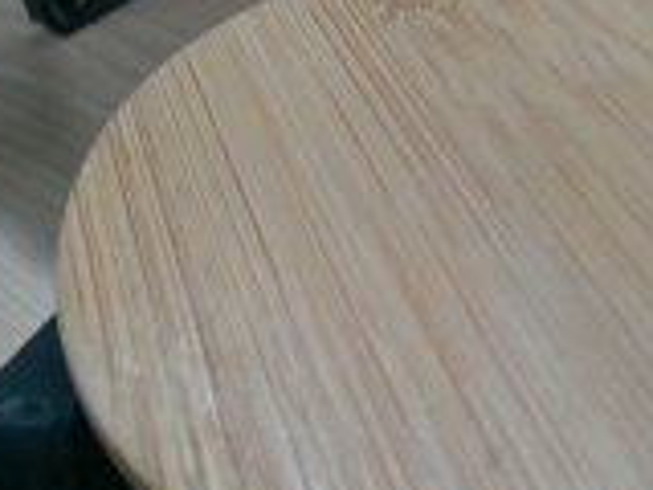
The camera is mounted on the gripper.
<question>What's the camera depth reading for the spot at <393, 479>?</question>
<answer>around 0.057 m</answer>
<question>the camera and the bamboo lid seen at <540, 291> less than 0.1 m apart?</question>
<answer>yes</answer>
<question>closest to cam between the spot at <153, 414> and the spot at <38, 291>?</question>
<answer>the spot at <153, 414></answer>
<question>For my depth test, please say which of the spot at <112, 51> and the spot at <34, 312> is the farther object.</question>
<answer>the spot at <112, 51></answer>
